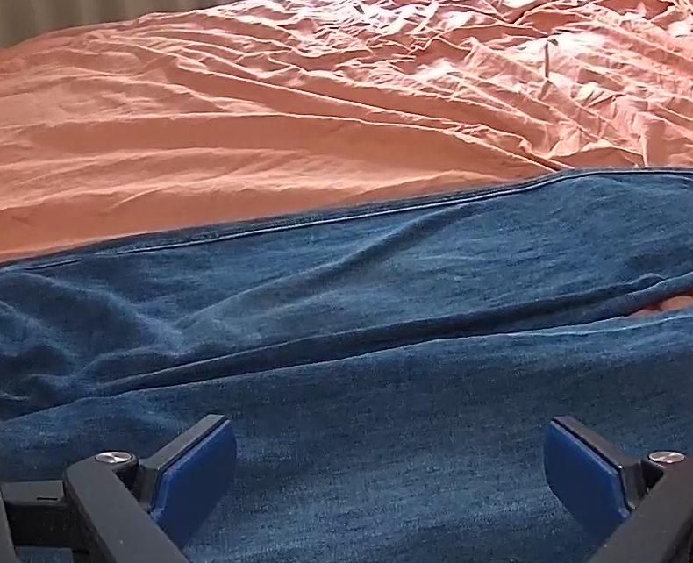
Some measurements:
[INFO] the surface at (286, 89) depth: 0.836 m
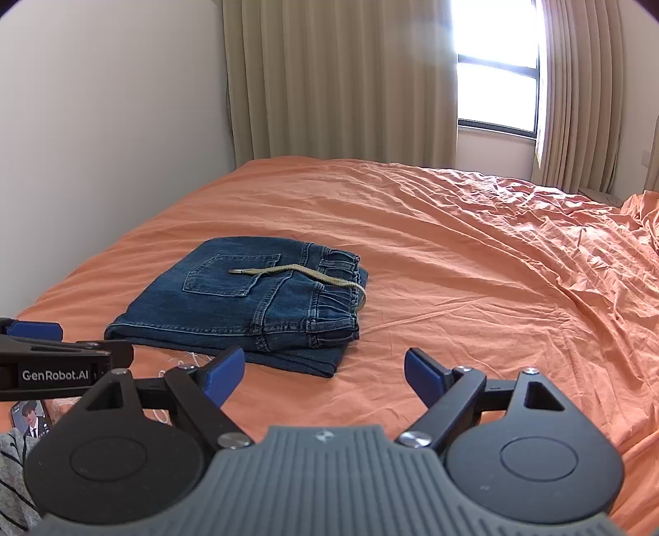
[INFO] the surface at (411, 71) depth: 1.391 m
